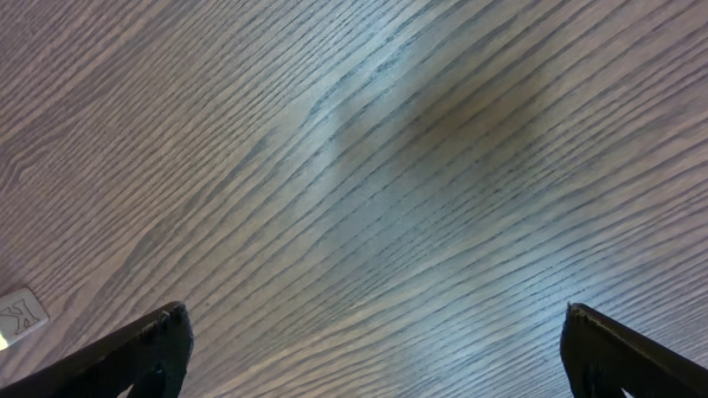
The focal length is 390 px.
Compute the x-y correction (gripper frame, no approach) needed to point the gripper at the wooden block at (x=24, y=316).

0.250 meters to the left / 0.128 meters down

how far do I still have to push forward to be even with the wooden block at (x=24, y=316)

0.133 meters

